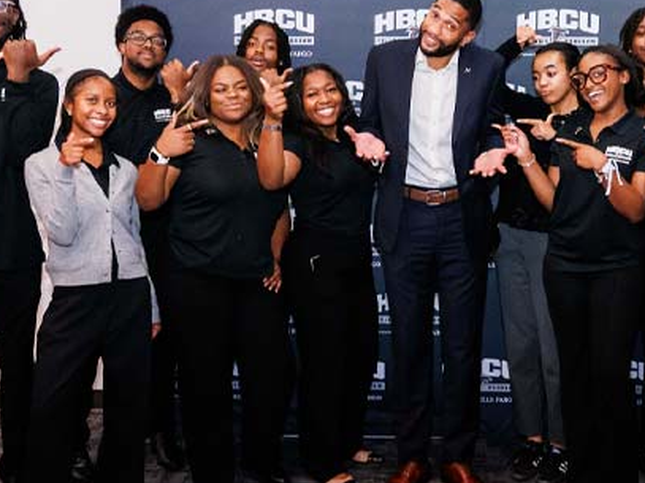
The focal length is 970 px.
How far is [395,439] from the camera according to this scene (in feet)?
14.2

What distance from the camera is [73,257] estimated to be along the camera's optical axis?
338 cm

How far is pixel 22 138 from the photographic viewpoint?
3551mm

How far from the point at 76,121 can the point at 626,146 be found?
6.31 ft

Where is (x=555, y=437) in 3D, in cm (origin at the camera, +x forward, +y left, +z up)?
(406, -100, -84)

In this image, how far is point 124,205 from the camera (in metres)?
3.46

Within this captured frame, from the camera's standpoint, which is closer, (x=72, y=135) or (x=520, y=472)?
(x=72, y=135)

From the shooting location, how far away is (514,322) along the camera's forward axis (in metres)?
4.12

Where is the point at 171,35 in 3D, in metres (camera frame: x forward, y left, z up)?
(4.45, 0.67, 0.93)

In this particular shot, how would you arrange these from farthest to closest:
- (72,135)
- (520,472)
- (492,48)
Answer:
(492,48) > (520,472) > (72,135)

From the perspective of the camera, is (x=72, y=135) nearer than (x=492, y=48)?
Yes

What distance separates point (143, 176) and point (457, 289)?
126 centimetres

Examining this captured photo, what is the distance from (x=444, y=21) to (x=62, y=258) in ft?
5.48

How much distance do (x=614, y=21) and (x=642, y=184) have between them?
164cm

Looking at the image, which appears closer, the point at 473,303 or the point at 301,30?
the point at 473,303

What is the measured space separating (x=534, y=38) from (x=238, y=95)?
4.35 feet

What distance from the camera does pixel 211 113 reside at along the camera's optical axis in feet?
12.2

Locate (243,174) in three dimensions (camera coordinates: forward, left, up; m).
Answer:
(3.64, 0.29, 0.25)

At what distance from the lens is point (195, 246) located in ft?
12.0

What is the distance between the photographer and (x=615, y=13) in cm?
467

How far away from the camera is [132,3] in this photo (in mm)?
4950

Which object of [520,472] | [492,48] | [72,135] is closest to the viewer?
[72,135]

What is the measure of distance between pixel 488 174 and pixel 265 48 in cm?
123
